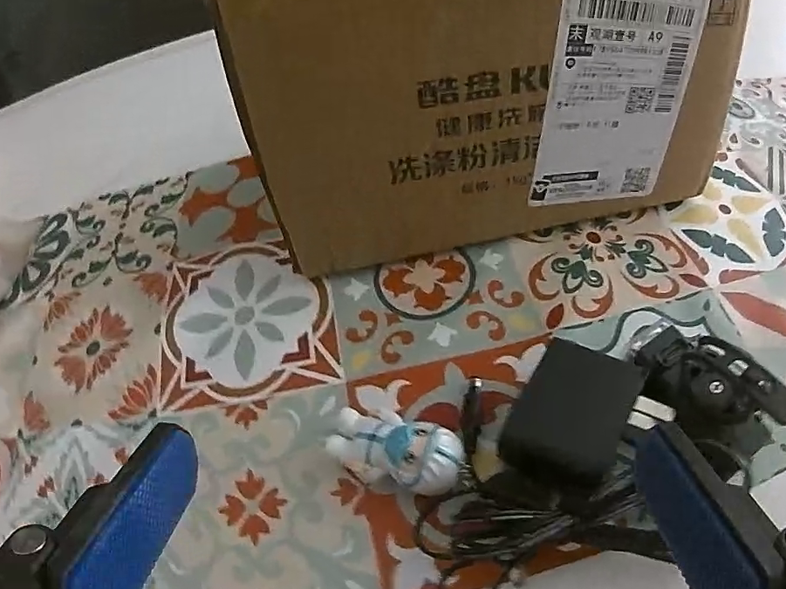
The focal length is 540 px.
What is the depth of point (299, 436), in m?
0.214
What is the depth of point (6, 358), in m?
0.254
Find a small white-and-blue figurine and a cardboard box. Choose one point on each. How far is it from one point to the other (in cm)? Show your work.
Small white-and-blue figurine: pixel (423, 456), depth ≈ 17.8 cm
Cardboard box: pixel (389, 44), depth ≈ 18.3 cm
Difference across the image ≈ 14.7 cm
Depth difference = 18.3 - 17.8 = 0.5 cm
Total distance = sqrt(difference across the image^2 + depth difference^2) = sqrt(14.7^2 + 0.5^2) = 14.7 cm
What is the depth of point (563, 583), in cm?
16.5
